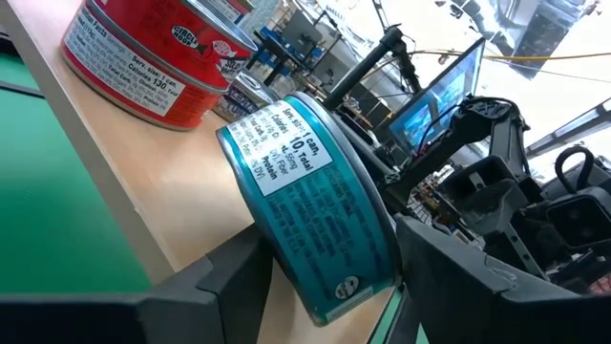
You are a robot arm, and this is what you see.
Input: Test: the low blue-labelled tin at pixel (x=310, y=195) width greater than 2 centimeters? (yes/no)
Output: Yes.
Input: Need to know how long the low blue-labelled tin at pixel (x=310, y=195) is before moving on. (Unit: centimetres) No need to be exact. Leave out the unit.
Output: 7
